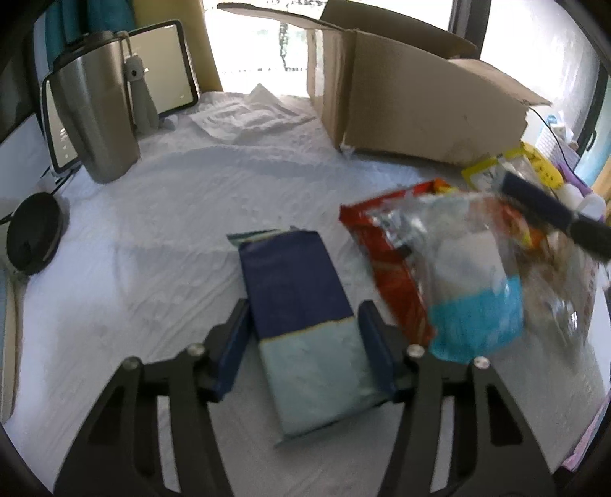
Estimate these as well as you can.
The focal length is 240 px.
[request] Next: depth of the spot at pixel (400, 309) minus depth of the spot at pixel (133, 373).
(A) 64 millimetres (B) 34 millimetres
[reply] (A) 64 millimetres
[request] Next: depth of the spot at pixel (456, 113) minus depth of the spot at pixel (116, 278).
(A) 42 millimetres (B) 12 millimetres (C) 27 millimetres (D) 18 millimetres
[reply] (A) 42 millimetres
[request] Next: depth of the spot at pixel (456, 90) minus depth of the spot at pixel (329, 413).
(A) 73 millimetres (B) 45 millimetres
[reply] (A) 73 millimetres
